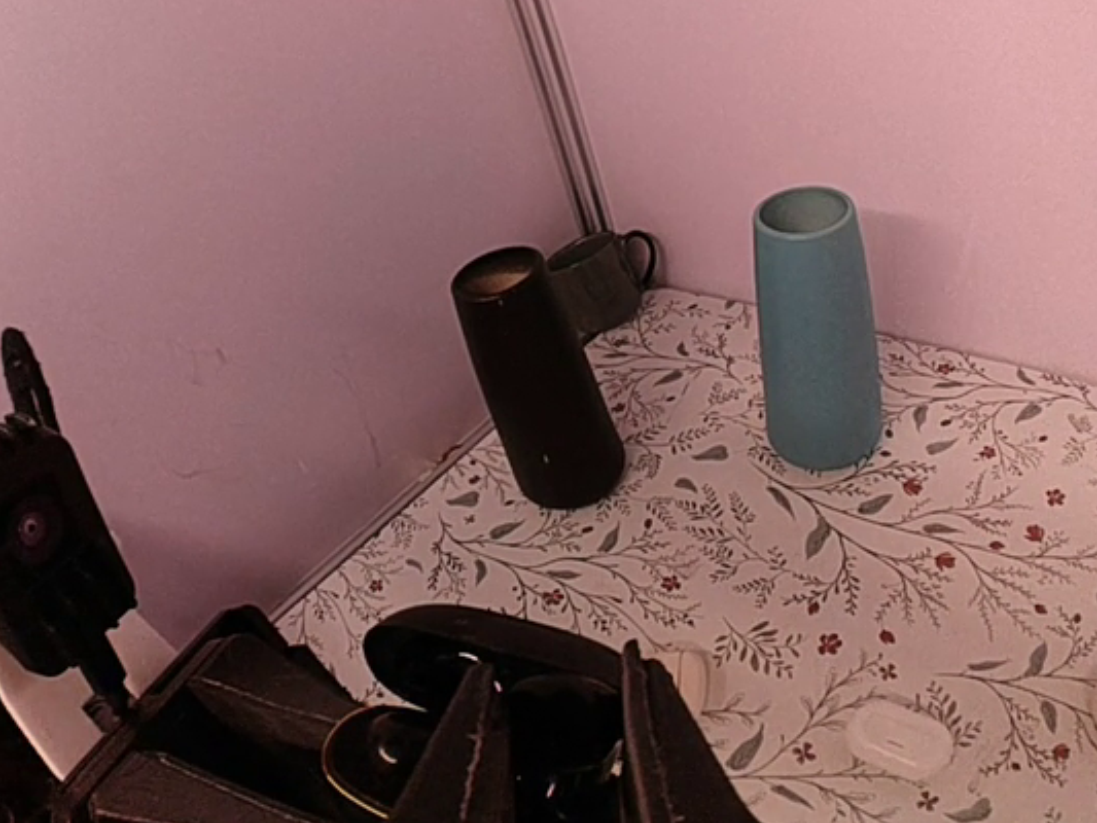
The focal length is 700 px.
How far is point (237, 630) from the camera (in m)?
0.174
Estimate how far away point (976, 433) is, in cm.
50.6
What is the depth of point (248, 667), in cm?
14.5
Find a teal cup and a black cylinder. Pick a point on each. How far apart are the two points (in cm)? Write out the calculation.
Teal cup: at (811, 274), depth: about 43.2 cm
Black cylinder: at (556, 428), depth: about 53.9 cm
Gap across the image: about 19.9 cm
Depth gap = 53.9 - 43.2 = 10.7 cm
Total distance = sqrt(gap across the image^2 + depth gap^2) = sqrt(19.9^2 + 10.7^2) = 22.6 cm
